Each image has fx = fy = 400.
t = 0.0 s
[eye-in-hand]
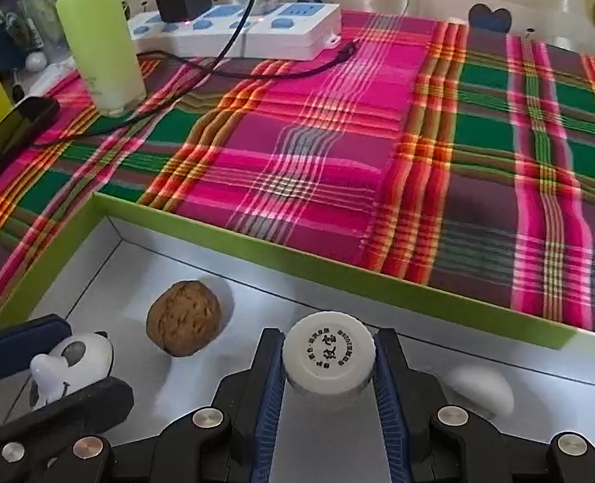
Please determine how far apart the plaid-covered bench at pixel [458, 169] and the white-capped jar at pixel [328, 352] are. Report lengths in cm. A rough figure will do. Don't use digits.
thirteen centimetres
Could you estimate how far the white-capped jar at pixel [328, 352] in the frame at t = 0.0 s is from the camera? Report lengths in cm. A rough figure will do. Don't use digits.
eleven centimetres
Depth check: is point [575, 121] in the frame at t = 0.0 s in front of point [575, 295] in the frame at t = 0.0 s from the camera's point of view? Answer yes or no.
no
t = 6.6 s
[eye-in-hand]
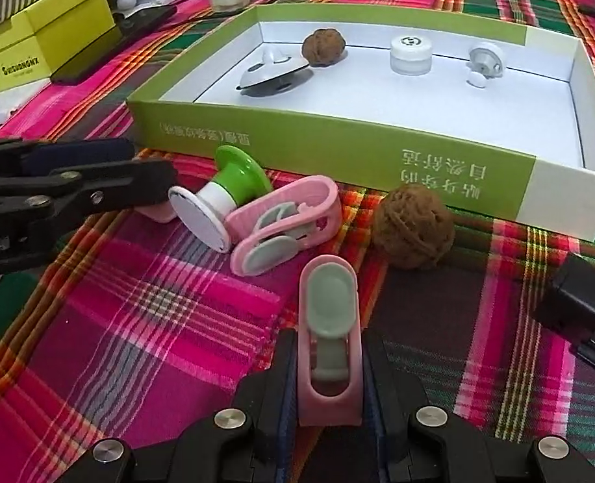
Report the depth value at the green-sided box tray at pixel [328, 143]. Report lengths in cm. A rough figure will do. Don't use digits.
sixteen centimetres
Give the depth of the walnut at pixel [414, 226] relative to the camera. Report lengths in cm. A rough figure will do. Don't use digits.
thirteen centimetres
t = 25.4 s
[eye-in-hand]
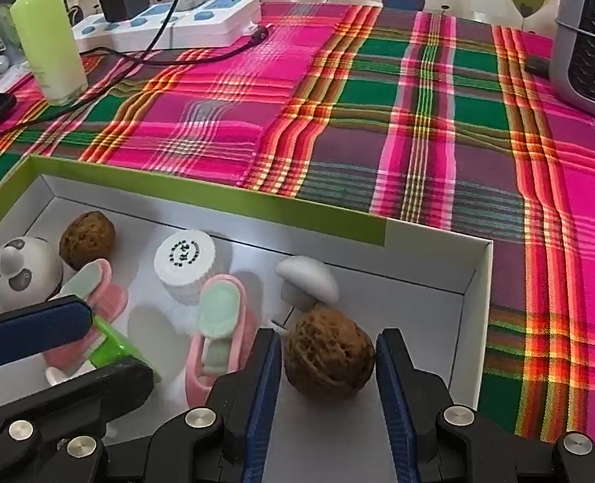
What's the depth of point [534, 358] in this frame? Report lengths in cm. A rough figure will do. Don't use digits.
thirteen centimetres
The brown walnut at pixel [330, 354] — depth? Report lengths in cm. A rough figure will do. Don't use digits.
eleven centimetres
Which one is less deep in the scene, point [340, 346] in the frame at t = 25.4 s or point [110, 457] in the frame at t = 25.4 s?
point [110, 457] in the frame at t = 25.4 s
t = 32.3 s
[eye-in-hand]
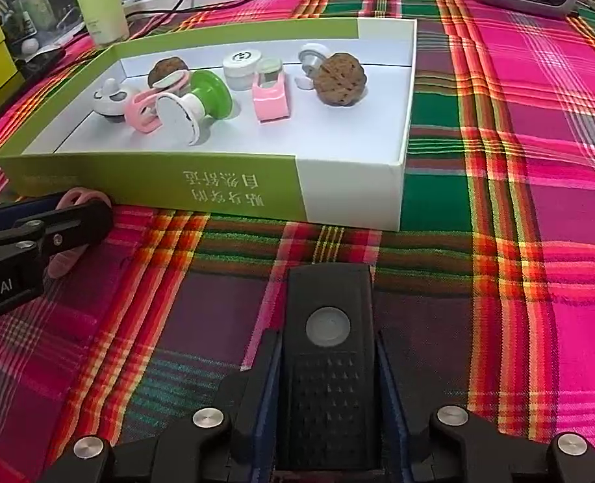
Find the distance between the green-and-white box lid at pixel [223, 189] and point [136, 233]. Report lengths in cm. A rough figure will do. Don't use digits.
five centimetres
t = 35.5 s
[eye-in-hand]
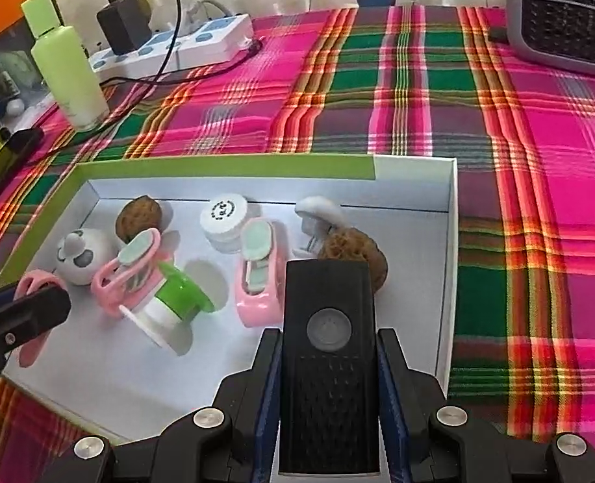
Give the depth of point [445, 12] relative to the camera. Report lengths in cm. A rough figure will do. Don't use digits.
thirty-six centimetres
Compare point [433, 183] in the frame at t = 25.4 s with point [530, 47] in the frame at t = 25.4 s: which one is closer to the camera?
point [433, 183] in the frame at t = 25.4 s
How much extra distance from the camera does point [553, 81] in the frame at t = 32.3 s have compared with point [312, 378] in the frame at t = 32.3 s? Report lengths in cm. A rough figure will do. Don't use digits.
eleven centimetres
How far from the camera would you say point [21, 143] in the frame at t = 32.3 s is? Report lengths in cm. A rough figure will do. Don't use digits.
twenty-one centimetres
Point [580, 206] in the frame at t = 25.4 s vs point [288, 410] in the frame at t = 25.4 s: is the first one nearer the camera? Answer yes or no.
no
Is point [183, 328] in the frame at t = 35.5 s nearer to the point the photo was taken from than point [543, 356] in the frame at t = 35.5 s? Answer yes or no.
no
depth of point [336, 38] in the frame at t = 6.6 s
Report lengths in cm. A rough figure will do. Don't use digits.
twenty-four centimetres
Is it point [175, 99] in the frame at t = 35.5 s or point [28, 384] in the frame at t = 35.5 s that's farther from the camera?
point [175, 99] in the frame at t = 35.5 s
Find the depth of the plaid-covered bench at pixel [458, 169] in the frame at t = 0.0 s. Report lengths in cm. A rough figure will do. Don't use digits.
twenty centimetres
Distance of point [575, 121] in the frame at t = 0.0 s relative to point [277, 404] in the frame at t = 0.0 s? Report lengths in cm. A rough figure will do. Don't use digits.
twenty-six centimetres
